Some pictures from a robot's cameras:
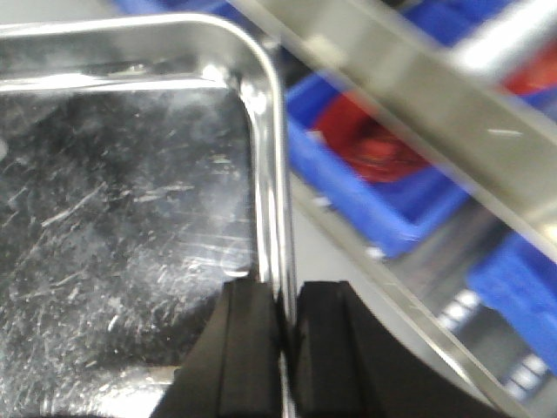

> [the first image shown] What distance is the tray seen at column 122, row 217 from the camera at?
It's roughly 14.8 centimetres from the lens.
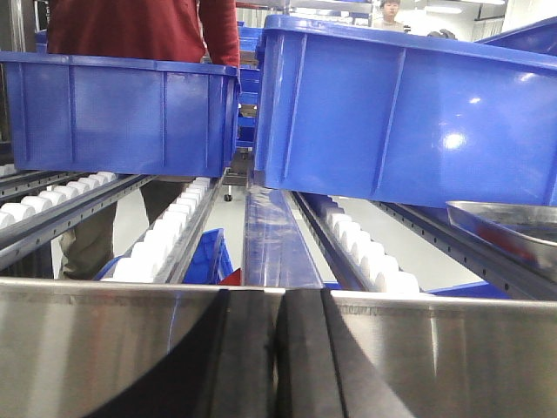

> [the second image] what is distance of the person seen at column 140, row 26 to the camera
About 88.8 centimetres.
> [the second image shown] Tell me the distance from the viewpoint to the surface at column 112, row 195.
Somewhere near 62.9 centimetres.
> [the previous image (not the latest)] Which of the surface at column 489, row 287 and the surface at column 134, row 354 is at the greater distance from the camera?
Farther: the surface at column 489, row 287
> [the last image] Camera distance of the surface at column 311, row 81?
44.7 centimetres from the camera.
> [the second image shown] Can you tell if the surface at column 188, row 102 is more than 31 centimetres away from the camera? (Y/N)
Y
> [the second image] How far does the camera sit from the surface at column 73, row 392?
About 16.5 centimetres from the camera.
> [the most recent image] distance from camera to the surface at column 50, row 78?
The depth is 65.0 centimetres.
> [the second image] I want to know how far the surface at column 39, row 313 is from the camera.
16.9 centimetres, roughly.
